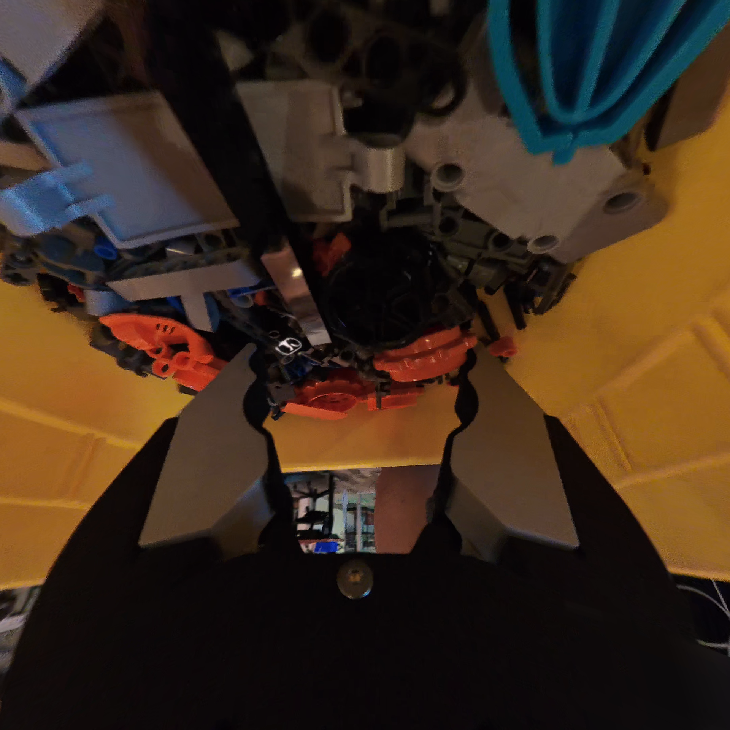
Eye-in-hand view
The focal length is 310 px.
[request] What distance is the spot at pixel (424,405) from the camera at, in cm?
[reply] 20.2cm
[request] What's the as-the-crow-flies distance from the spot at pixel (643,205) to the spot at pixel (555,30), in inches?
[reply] 1.7in
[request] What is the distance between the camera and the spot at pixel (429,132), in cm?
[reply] 5.5cm
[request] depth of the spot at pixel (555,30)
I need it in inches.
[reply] 1.5in
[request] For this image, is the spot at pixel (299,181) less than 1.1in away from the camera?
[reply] no
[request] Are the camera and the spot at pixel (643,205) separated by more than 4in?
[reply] no
